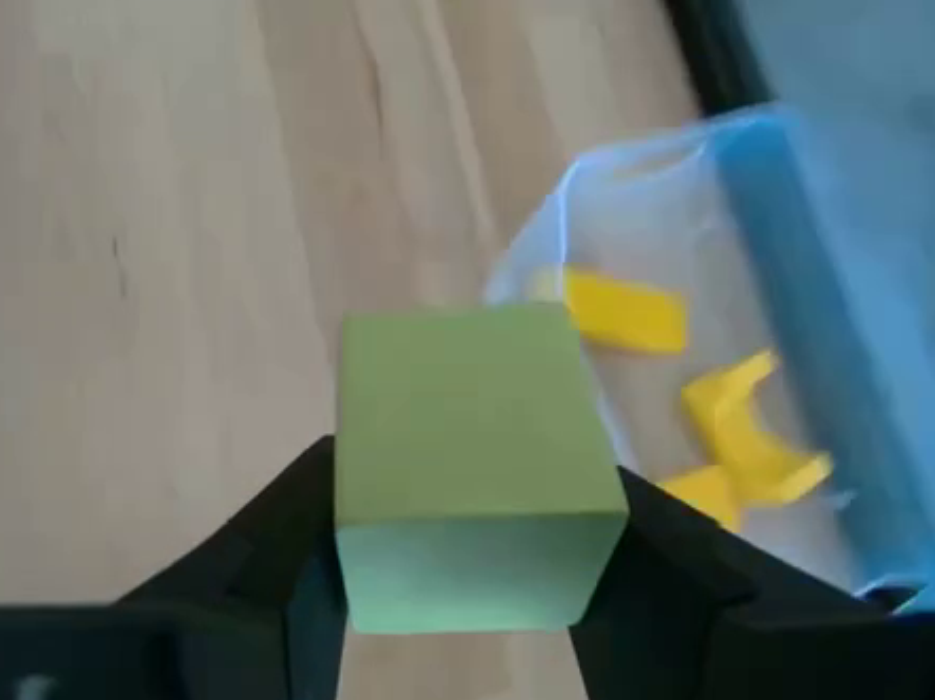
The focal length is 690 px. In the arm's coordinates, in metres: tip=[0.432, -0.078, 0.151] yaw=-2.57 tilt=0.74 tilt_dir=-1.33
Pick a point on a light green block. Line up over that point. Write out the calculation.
Light green block: at (477, 491)
Going straight down, the gripper lands at: (439, 490)
Offset right in the image: about -0.010 m, after correcting for the viewing angle (in raw pixels, the point is right of the landing spot)
Offset up in the image: about -0.007 m
Image right, in the arm's axes = (cos(yaw), sin(yaw)) = (cos(-2.57), sin(-2.57)) = (-0.841, -0.541)
Image up, in the arm's axes = (-sin(yaw), cos(yaw)) = (0.541, -0.841)
Move = offset right * image right + offset up * image up = -0.010 * (-0.841, -0.541) + (-0.007) * (0.541, -0.841) = (0.005, 0.011) m
New position = tip + move = (0.432, -0.078) + (0.005, 0.011) = (0.437, -0.067) m
Length of the move = sqrt(0.005^2 + 0.011^2) = 0.012 m
Already lined up (within 0.02 m)? 0.012 < 0.02, so yes
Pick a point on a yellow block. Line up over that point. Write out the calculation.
Yellow block: at (779, 470)
Going straight down, the gripper lands at: (439, 490)
Offset right in the image: about 0.210 m
Offset up in the image: about 0.038 m
Image right, in the arm's axes = (cos(yaw), sin(yaw)) = (cos(-2.57), sin(-2.57)) = (-0.841, -0.541)
Image up, in the arm's axes = (-sin(yaw), cos(yaw)) = (0.541, -0.841)
Move = offset right * image right + offset up * image up = 0.210 * (-0.841, -0.541) + 0.038 * (0.541, -0.841) = (-0.156, -0.146) m
New position = tip + move = (0.432, -0.078) + (-0.156, -0.146) = (0.276, -0.224) m
Length of the move = sqrt((-0.156)^2 + (-0.146)^2) = 0.214 m
Already lined up (within 0.02 m)? 0.214 >= 0.02, so no
